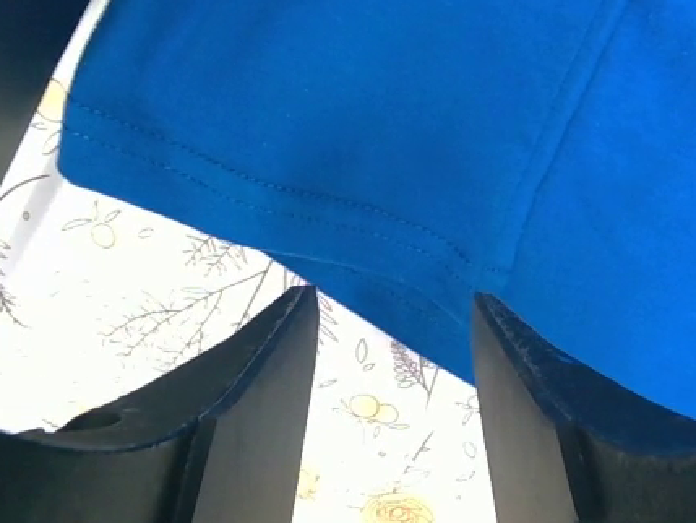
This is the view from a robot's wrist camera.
Prompt: Say which is more distant from the camera: pixel column 229, row 449 or pixel column 312, row 78.
Response: Pixel column 312, row 78.

Prompt: Who is nearer to the camera, pixel column 550, row 473 or pixel column 554, row 200?
Response: Pixel column 550, row 473.

Prompt: Which is nearer to the camera, would you say: pixel column 344, row 330 or pixel column 150, row 431?
Response: Pixel column 150, row 431.

Prompt: From where this photo was taken, how far away is pixel column 10, row 285 in cm?
Response: 21.9 centimetres.

